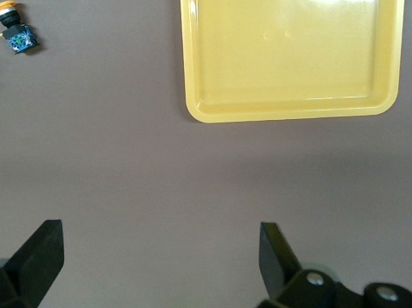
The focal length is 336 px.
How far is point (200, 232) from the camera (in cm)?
60.2
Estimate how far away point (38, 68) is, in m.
0.55
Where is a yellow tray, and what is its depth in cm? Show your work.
Pixel: (292, 28)
Edge pixels: (182, 35), (402, 24)
Apparent size = √((402 - 182)² + (35 - 24)²) = 220 px
Physical size ≈ 33.6 cm
Distance from the camera = focal length · physical size / apparent size = 336 · 33.6 / 220 = 51.3 cm
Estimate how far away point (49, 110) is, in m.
0.56
